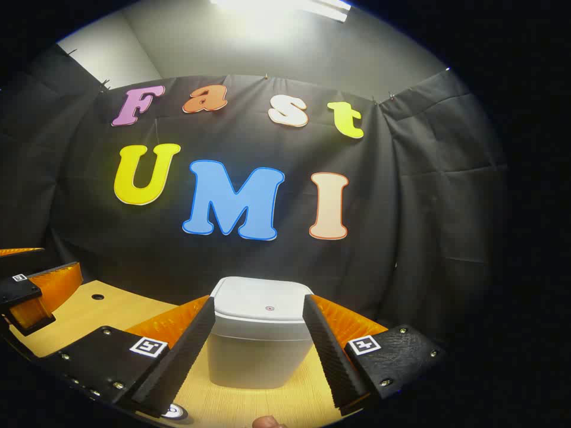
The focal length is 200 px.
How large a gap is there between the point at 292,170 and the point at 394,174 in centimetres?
50.7

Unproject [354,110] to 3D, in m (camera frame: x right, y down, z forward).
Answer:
(0.379, -0.606, 0.805)

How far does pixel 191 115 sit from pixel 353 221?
83.7 centimetres

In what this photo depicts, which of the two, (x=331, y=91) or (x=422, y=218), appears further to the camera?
(x=331, y=91)

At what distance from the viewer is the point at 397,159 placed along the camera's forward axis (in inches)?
31.10

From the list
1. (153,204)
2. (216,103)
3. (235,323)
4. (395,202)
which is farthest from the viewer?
(395,202)

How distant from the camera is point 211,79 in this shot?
657mm

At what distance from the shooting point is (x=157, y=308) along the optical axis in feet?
1.553

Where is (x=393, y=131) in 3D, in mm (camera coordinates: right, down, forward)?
(591, -490, 801)

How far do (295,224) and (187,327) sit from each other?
1.996 ft

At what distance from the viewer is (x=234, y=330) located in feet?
0.683

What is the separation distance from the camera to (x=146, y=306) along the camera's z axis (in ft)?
1.496

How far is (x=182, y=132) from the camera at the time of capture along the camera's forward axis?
0.610 meters

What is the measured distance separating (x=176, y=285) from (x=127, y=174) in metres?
0.531

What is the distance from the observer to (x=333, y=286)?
709 mm

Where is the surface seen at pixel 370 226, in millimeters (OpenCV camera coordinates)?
(363, 56, 752)

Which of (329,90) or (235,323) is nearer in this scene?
(235,323)

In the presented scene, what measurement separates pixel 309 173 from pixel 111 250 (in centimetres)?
86.3

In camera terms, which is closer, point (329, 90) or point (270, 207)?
point (270, 207)

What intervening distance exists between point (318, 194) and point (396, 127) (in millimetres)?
647

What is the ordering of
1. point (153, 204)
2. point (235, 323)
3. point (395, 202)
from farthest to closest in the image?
point (395, 202), point (153, 204), point (235, 323)

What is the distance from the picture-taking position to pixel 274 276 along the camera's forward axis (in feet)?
2.149

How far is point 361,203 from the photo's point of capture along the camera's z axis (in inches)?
29.81
